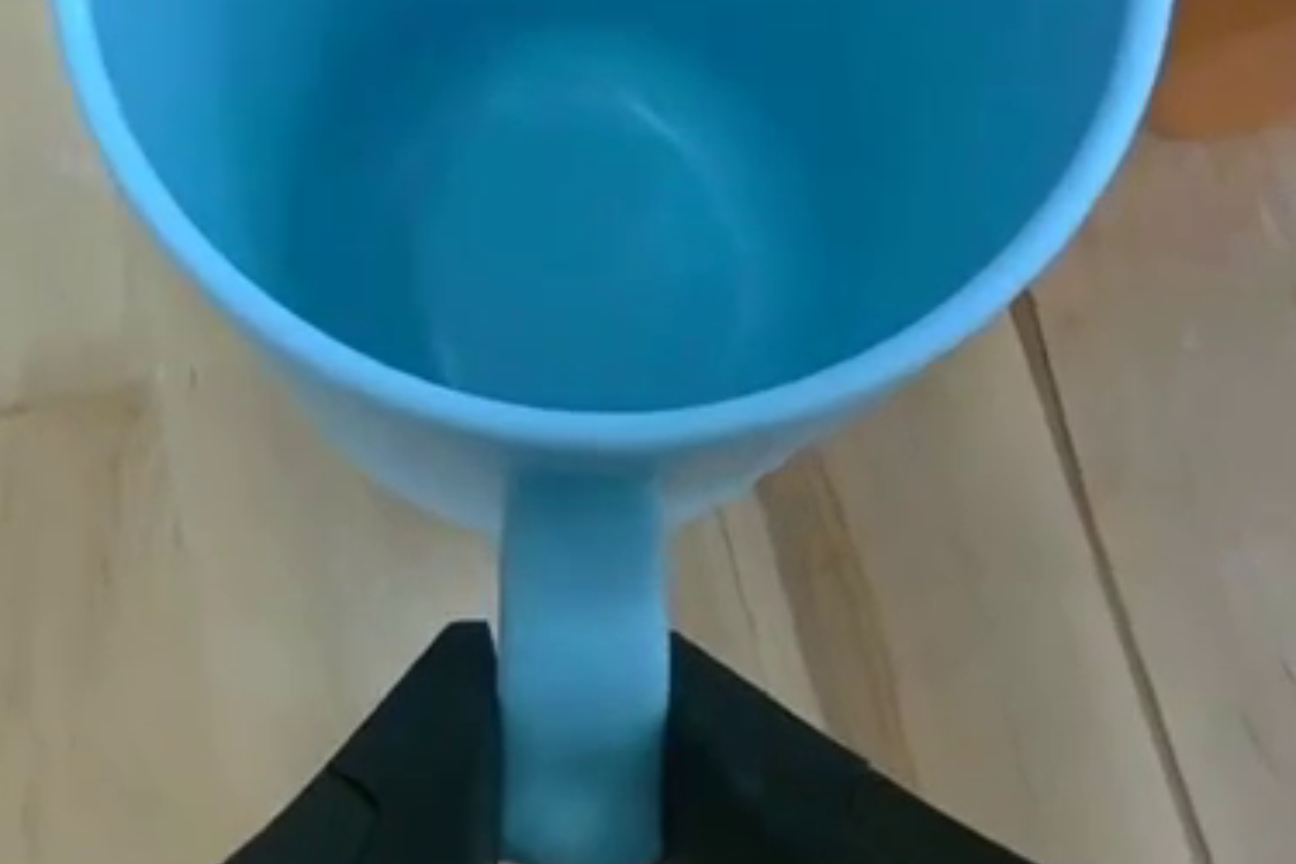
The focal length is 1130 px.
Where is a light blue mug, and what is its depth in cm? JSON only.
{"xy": [606, 146], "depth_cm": 14.7}
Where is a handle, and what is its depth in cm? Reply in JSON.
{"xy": [582, 630], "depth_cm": 8.9}
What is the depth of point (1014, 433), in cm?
16.8
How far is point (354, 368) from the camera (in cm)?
7.1
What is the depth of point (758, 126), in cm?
13.7
